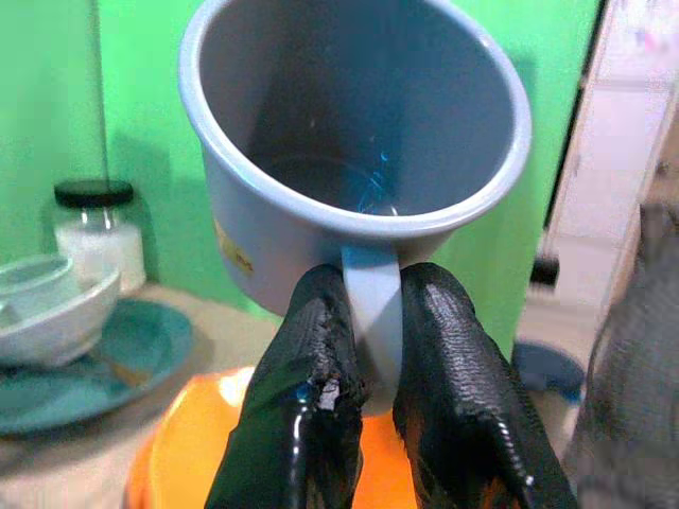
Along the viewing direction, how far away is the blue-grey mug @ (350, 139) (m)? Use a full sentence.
From the look of it, the blue-grey mug @ (350, 139) is 0.157 metres from the camera.
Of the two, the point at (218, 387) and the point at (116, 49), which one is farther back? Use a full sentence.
Of the point at (218, 387) and the point at (116, 49), the more remote from the camera is the point at (116, 49).
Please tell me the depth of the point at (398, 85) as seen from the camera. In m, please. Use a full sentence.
Measured from the camera, the point at (398, 85) is 0.135 metres away.
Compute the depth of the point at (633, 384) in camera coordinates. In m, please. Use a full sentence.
The point at (633, 384) has a depth from the camera of 0.567 metres.
